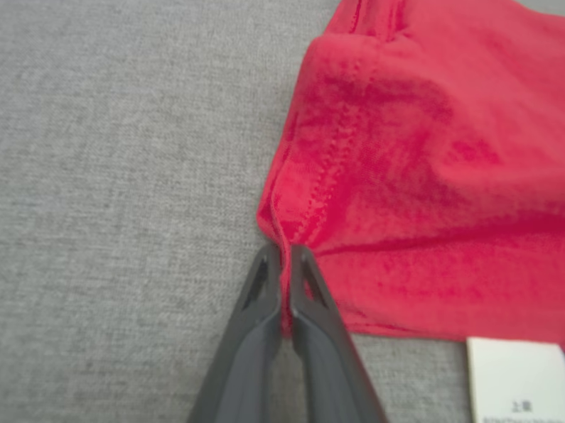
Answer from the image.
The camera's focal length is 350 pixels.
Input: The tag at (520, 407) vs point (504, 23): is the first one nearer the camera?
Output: yep
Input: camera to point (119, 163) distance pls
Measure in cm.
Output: Maybe 10.9 centimeters.
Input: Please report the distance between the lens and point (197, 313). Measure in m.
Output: I'd say 0.089 meters.
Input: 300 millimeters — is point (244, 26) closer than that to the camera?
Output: yep
